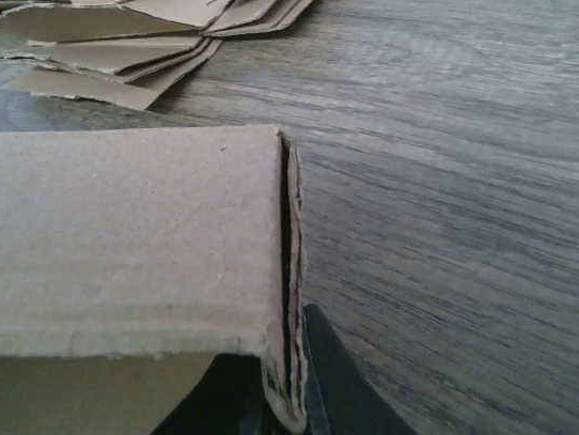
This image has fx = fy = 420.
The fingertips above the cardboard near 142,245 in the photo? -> no
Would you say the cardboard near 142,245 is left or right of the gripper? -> left
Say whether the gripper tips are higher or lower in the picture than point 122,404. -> higher
